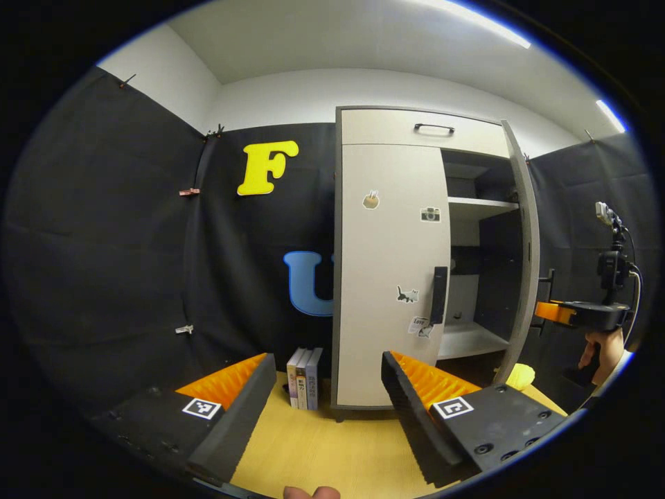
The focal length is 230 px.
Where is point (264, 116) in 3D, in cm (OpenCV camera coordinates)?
(-37.4, -82.9, 98.9)

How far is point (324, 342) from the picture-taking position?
0.948 metres

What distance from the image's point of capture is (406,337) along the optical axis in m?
0.486

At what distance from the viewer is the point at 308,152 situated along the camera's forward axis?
3.115ft

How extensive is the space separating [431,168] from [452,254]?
1.403ft

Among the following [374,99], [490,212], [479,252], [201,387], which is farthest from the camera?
[374,99]

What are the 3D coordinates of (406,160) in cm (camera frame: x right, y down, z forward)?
(18.1, -24.8, 49.0)

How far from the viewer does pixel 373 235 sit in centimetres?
49.7

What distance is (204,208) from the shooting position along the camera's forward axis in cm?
86.9

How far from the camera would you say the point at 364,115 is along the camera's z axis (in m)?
0.514

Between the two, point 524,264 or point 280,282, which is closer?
point 524,264

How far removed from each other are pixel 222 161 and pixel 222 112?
501 mm

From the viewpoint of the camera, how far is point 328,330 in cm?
94.5

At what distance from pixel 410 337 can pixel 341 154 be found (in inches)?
21.28

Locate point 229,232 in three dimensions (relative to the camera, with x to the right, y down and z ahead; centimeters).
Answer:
(-44.4, -8.5, 89.7)

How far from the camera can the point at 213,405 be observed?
0.210ft

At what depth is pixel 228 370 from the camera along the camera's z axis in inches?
4.17

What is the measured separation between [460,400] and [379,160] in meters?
0.546

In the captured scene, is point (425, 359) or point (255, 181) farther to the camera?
point (255, 181)

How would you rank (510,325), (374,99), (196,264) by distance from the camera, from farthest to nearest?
(374,99), (196,264), (510,325)

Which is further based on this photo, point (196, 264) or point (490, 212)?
point (196, 264)

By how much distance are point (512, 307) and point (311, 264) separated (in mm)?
780

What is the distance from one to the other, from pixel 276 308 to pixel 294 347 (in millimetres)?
237
